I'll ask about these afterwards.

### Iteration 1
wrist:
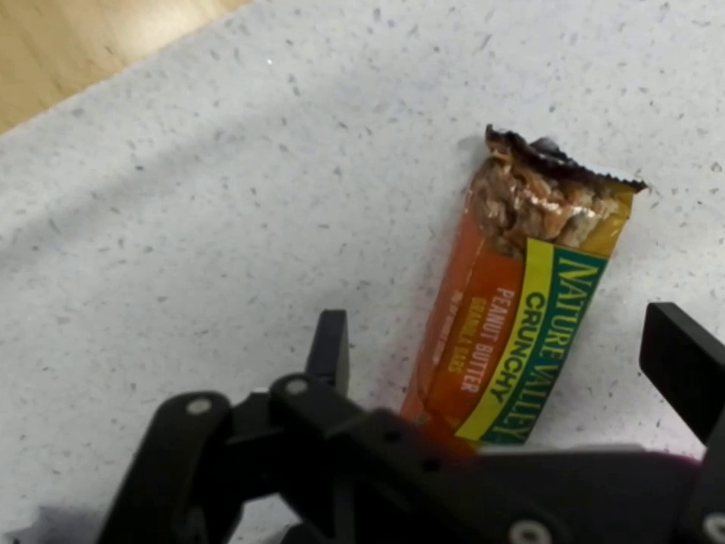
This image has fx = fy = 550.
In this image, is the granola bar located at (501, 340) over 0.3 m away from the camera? no
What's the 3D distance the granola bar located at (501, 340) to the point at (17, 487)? That's roughly 0.177 m.
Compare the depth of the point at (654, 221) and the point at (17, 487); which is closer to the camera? The point at (654, 221) sits closer.

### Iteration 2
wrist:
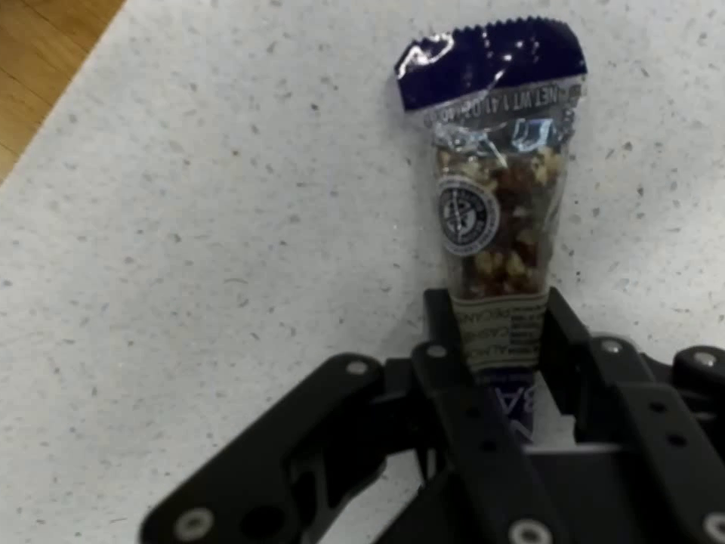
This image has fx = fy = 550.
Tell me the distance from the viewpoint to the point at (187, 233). Depth: 0.160 m.
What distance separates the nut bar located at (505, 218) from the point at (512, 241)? I'd say 0.007 m.
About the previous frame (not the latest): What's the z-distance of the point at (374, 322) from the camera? Looks like 0.184 m.
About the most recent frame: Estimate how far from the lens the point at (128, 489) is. Somewhere near 0.203 m.
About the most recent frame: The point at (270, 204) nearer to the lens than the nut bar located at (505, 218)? no
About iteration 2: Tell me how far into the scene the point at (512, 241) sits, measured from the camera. It's about 0.135 m away.
